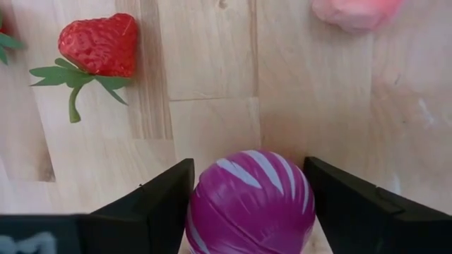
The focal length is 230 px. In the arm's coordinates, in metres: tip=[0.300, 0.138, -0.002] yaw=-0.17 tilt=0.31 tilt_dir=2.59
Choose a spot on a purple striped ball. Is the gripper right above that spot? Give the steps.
Purple striped ball: pixel (251, 201)
Where the gripper would land: (248, 166)
Gap right in the image ≈ 0.008 m
Gap up in the image ≈ 0.002 m
Image right, in the arm's axes = (cos(yaw), sin(yaw)) = (cos(-0.17), sin(-0.17)) = (0.986, -0.169)
Image up, in the arm's axes = (-sin(yaw), cos(yaw)) = (0.169, 0.986)
Move = gap right * image right + gap up * image up = 0.008 * (0.986, -0.169) + 0.002 * (0.169, 0.986) = (0.008, 0.001) m
Goal = tip + move = (0.300, 0.138) + (0.008, 0.001) = (0.308, 0.139) m
Length of the move = sqrt(0.008^2 + 0.001^2) = 0.008 m
Lined up (within 0.02 m)? 0.008 < 0.02, so yes
